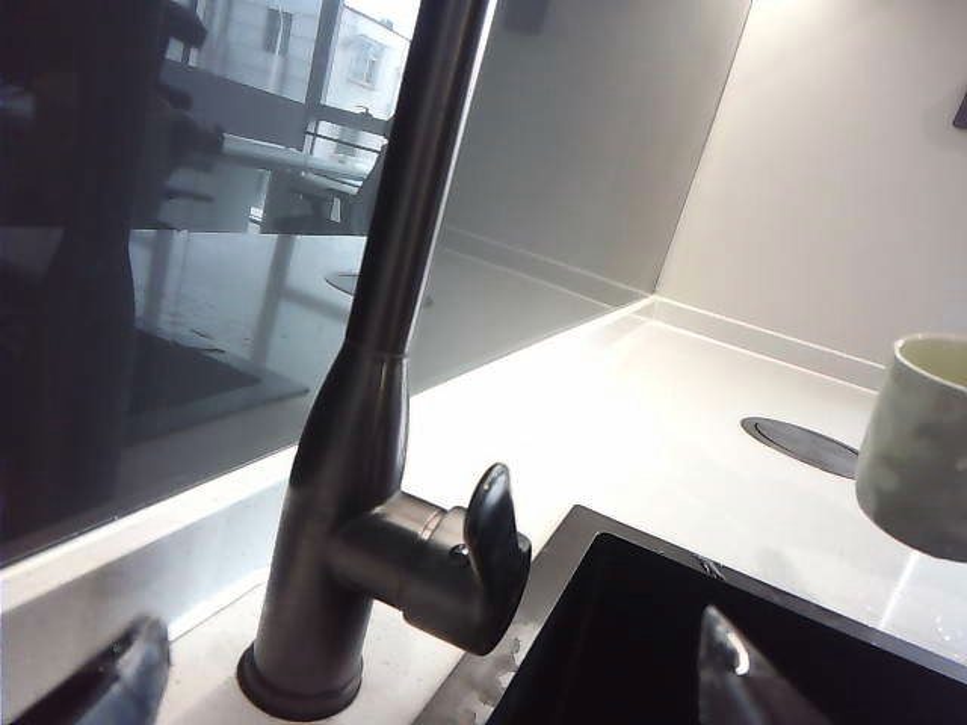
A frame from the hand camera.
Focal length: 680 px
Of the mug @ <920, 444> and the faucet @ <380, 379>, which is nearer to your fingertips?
The faucet.
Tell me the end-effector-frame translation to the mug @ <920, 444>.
9.0 inches to the right, 5.2 inches down and 9.1 inches forward.
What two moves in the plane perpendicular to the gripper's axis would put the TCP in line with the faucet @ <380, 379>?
1.3 inches to the left and 1.6 inches down.
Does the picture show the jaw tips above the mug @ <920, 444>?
No.
